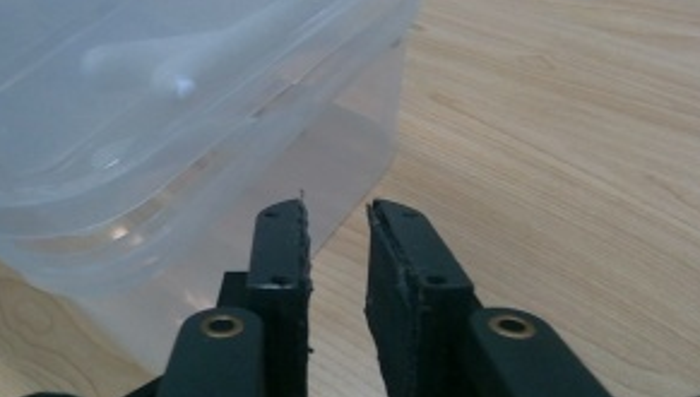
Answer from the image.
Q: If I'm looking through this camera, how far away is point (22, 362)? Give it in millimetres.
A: ~214 mm
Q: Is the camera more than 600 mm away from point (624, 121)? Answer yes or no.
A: no
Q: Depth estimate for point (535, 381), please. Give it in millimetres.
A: ~62 mm
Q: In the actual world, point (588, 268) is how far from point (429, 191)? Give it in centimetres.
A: ~7.8 cm
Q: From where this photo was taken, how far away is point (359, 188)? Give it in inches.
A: ~10.2 in
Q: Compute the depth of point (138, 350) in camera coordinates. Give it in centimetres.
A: ~20.0 cm
